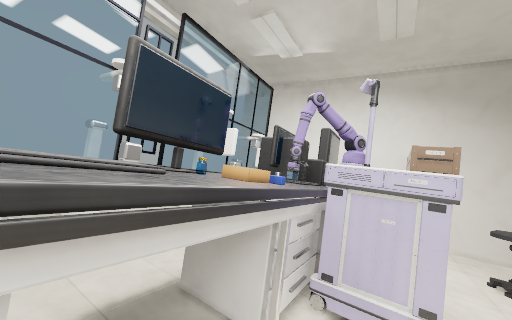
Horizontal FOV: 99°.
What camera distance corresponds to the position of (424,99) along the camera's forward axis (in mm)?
3800

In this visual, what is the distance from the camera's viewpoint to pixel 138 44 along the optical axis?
92.4cm

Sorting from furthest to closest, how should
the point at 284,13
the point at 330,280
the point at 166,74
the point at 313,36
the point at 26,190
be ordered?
the point at 313,36 > the point at 284,13 > the point at 330,280 > the point at 166,74 > the point at 26,190

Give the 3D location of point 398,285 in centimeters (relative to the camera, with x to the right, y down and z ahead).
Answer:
(78.1, 68.7, 119.5)

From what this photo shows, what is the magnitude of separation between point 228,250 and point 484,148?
4.244 metres

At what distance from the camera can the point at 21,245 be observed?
27.6 centimetres

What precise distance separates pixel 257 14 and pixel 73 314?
3.605 meters

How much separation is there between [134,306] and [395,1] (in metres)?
3.722

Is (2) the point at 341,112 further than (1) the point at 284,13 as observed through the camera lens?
Yes

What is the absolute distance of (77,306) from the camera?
3.745ft

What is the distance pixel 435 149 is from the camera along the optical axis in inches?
46.69

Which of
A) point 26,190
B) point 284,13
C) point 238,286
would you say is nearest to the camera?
point 26,190

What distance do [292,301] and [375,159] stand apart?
343.0 cm

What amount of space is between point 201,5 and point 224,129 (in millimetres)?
2661

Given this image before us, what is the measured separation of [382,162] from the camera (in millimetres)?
4020

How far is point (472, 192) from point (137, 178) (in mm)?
4591

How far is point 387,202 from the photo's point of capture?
1.269m

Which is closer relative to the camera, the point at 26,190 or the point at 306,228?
the point at 26,190

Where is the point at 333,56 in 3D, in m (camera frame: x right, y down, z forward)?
(1.375, -1.836, 3.871)

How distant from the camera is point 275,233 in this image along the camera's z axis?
1175 millimetres

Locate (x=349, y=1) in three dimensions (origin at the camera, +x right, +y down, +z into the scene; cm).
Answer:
(114.4, -193.9, 266.9)

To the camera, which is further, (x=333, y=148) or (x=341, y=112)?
(x=341, y=112)

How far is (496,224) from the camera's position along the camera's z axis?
3.162m
